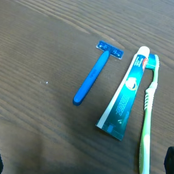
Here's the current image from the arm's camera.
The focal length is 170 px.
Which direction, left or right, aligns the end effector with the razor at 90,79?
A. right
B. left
A
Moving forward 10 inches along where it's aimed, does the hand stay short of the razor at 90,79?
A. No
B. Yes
A
